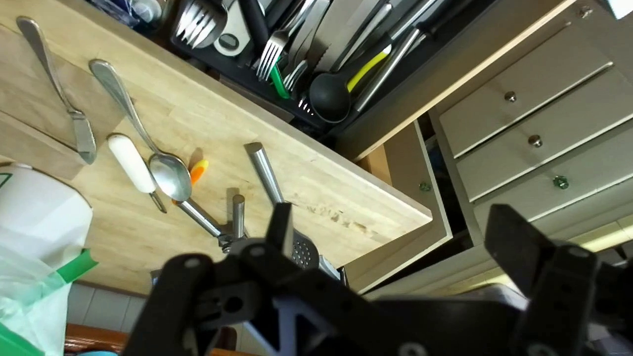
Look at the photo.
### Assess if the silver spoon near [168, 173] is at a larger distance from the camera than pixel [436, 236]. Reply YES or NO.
NO

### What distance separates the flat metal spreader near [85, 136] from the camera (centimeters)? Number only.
45.5

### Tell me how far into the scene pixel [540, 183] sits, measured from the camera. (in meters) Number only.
0.918

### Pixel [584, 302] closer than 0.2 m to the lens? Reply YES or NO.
YES

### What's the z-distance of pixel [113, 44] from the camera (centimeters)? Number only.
37.1

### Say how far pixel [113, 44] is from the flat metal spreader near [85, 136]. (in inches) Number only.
5.7

